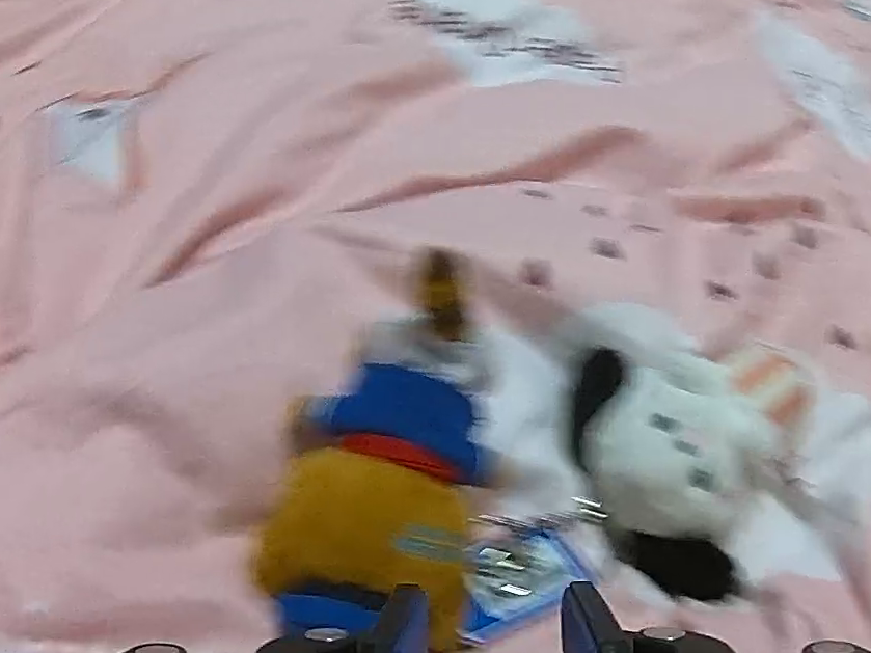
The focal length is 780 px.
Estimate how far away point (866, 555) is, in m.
0.311
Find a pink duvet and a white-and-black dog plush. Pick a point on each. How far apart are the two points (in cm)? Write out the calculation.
Pink duvet: at (7, 284), depth ~ 29.2 cm
White-and-black dog plush: at (671, 449), depth ~ 30.9 cm
Difference in the image plane ~ 29.7 cm
Depth difference = 30.9 - 29.2 = 1.7 cm
Distance = sqrt(difference in the image plane**2 + depth difference**2) = sqrt(29.7**2 + 1.7**2) = 29.7 cm
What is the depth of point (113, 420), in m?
0.245
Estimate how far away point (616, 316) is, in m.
0.351
